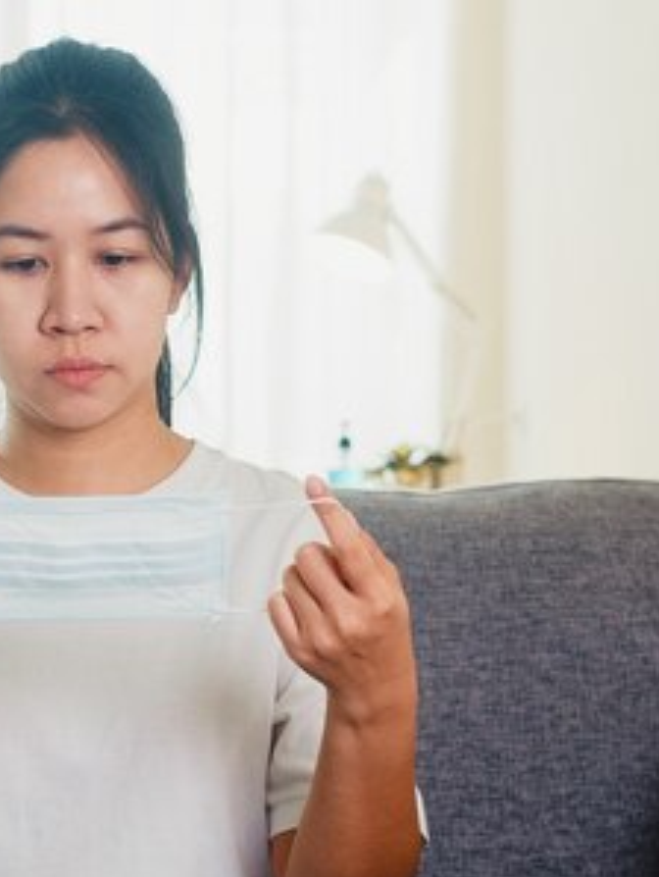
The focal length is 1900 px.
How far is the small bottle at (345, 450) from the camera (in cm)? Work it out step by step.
Edge pixels: (341, 422), (358, 486)
Physical size ~ 13.4 cm
Size in pixels = sqrt((358 - 341)**2 + (486 - 422)**2) = 66 px
Distance = focal length * physical size / size in pixels = 1900 * 13.4 / 66 = 385.8 cm
